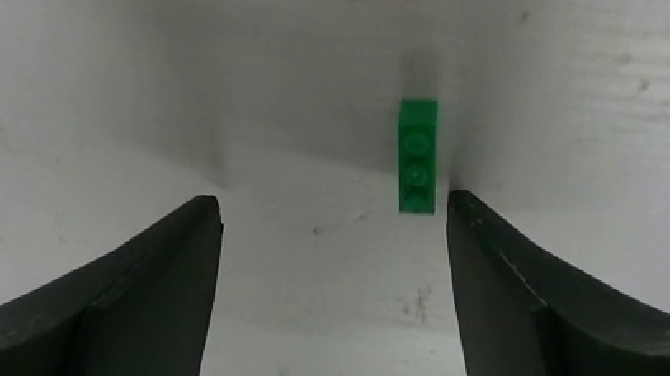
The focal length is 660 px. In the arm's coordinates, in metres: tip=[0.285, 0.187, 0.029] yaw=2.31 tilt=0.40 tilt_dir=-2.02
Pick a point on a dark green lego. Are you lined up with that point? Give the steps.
Dark green lego: pixel (416, 124)
Going straight down, the gripper lands at: (339, 188)
Offset right in the picture ~ 0.018 m
Offset up in the picture ~ 0.023 m
Picture right, in the arm's axes = (cos(yaw), sin(yaw)) = (cos(2.31), sin(2.31)) = (-0.674, 0.739)
Picture up, in the arm's axes = (-sin(yaw), cos(yaw)) = (-0.739, -0.674)
Move = offset right * picture right + offset up * picture up = 0.018 * (-0.674, 0.739) + 0.023 * (-0.739, -0.674) = (-0.029, -0.002) m
Target = tip + move = (0.285, 0.187) + (-0.029, -0.002) = (0.256, 0.185) m
Distance to move = sqrt((-0.029)**2 + (-0.002)**2) = 0.029 m
Lined up (within 0.02 m)? 0.029 >= 0.02, so no
